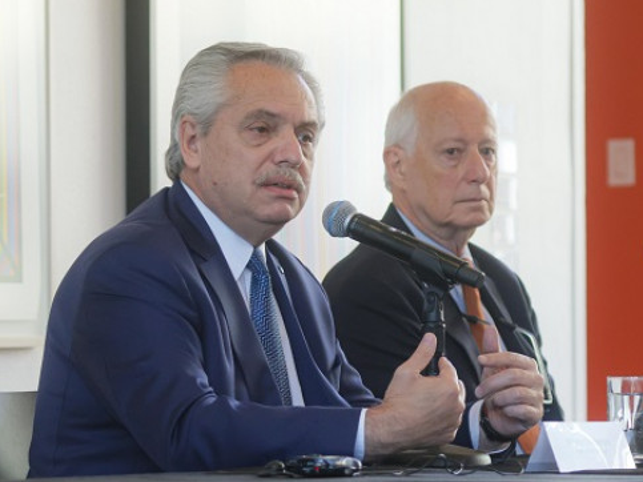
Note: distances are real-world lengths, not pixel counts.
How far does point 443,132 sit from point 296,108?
1421 mm

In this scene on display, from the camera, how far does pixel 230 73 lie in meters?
5.29

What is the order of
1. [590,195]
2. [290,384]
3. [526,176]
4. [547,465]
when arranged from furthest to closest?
[590,195]
[526,176]
[290,384]
[547,465]

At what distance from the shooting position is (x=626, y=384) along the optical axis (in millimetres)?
4872

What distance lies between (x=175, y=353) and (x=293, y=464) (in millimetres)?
618

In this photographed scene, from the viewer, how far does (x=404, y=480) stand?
3.69m

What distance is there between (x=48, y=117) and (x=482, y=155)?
102cm

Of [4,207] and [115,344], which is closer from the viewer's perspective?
[115,344]

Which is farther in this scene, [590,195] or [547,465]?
[590,195]

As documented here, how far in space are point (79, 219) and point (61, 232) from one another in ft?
0.31

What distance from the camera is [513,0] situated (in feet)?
33.3

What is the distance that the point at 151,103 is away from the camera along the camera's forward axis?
7.60m

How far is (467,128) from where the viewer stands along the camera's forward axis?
22.1 ft

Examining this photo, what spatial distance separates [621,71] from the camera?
41.4 feet

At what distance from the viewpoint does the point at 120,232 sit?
4.86 m

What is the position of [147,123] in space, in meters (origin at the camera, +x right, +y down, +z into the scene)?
(-0.36, -0.24, 7.61)

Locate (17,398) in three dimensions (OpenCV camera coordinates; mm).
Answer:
(-431, 224, 5223)

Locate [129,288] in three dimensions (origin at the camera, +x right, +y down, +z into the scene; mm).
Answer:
(-242, 60, 4655)

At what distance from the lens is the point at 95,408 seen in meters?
4.68

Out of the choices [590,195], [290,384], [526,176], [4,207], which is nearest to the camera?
[290,384]

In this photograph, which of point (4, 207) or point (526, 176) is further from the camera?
point (526, 176)

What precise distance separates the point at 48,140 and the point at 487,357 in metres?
2.45

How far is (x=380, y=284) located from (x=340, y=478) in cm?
240
